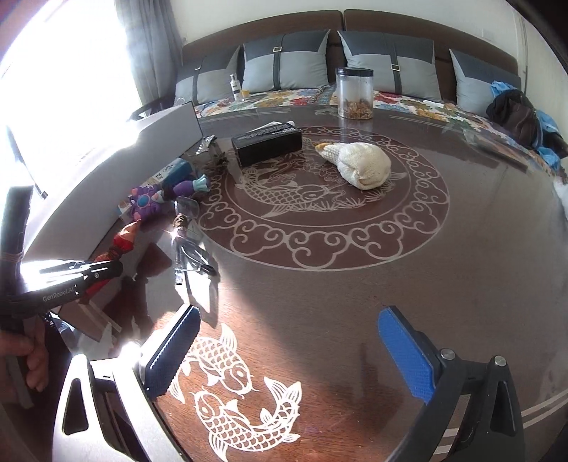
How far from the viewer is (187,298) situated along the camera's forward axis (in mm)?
177

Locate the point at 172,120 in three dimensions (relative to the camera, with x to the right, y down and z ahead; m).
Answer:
(-0.237, -0.254, 0.352)

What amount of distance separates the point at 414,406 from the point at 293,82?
1.374 metres

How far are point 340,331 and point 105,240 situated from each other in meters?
0.352

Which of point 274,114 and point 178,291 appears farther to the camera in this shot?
point 274,114

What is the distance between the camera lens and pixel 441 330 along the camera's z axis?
0.412ft

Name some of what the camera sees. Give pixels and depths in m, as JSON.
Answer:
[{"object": "table", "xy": [320, 295], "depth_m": 0.164}]

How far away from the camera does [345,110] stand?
41.0 cm

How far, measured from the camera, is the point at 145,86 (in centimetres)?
116.3

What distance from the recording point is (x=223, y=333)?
0.501 ft

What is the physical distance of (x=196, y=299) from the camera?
0.176 metres

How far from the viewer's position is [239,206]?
24.9 centimetres

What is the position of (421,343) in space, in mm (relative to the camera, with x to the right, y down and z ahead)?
(56, 41, 72)

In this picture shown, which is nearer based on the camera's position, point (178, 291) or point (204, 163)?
point (178, 291)

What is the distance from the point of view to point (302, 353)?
13.6cm

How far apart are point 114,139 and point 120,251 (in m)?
0.524

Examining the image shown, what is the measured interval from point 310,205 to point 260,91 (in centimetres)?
125.1

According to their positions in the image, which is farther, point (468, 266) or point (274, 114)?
point (274, 114)
